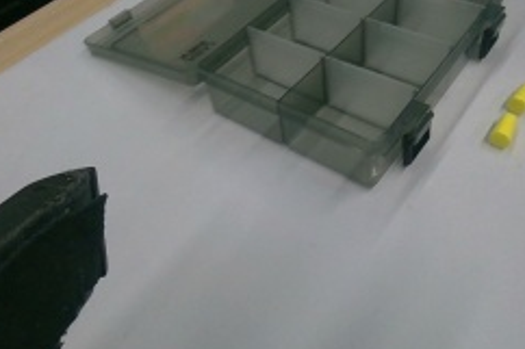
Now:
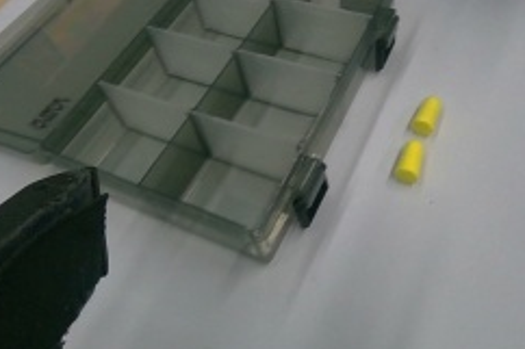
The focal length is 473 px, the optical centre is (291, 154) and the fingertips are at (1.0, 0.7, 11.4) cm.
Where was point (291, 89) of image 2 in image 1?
[403, 60]
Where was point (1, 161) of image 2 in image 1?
[149, 85]
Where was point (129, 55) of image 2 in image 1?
[269, 15]
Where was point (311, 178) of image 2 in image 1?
[419, 122]
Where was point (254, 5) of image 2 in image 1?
out of view
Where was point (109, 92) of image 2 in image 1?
[253, 37]
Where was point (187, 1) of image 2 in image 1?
out of view
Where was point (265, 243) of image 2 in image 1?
[375, 167]
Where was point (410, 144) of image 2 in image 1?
[505, 118]
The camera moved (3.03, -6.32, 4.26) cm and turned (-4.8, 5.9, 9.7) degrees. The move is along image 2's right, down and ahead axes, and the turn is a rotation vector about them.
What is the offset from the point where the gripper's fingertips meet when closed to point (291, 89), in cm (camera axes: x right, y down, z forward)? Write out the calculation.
In image 1: (403, 60)
Lens distortion: small
With the camera's turn undone = (403, 60) rotated by (4.8, -5.9, -9.7) degrees = (334, 6)
Shift in y = 6 - 89 = -83 px
Pixels from centre = 6 - 154 = -148 px
Depth = (focal length × move down - pixels from centre × move ahead) / shift = (473 × (-6.32) - (-148) × 4.26) / (-83) = (-2989.36 - (-630.48)) / (-83) = -2358.88 / (-83) = 28.4 cm
Right of the camera = (x - centre x) × depth / focal length = (291 - 291) × 28.4 / 473 = 0.0 cm
Down from the camera = (y - centre y) × depth / focal length = (89 - 154) × 28.4 / 473 = -3.9 cm
From the fingertips = (right, down, depth) - fingertips = (0.0, -3.9, 28.4) - (1.0, 0.7, 11.4) = (-1.0, -4.6, 17.0) cm
Between the fingers? no
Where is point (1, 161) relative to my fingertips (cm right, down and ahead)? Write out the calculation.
In image 1: (149, 85)
Lens distortion: small
With the camera's turn undone = (149, 85) rotated by (4.8, -5.9, -9.7) degrees = (78, 71)
Shift in y = 71 - 161 = -90 px
Pixels from centre = 71 - 154 = -83 px
Depth = (focal length × move down - pixels from centre × move ahead) / shift = (473 × (-6.32) - (-83) × 4.26) / (-90) = (-2989.36 - (-353.58)) / (-90) = -2635.78 / (-90) = 29.3 cm
Right of the camera ≈ -18.1 cm
Down from the camera ≈ 0.5 cm
From the fingertips = (right, down, depth) - fingertips = (-18.1, 0.5, 29.3) - (1.0, 0.7, 11.4) = (-19.1, -0.2, 17.9) cm
Between the fingers? no
